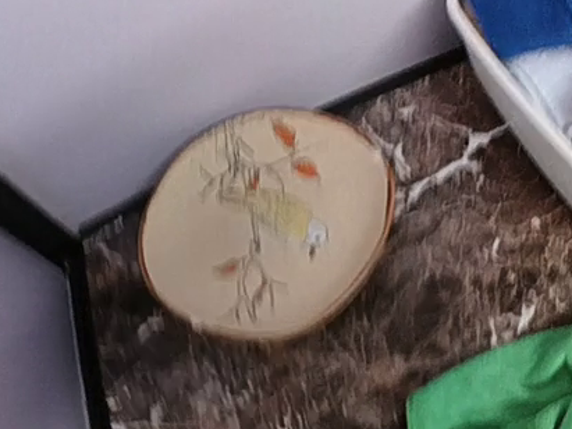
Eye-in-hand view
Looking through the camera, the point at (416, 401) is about 262 mm away.
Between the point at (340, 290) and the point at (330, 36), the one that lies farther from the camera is the point at (330, 36).
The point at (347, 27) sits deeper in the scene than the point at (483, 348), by 106 mm.
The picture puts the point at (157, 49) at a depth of 351 mm.
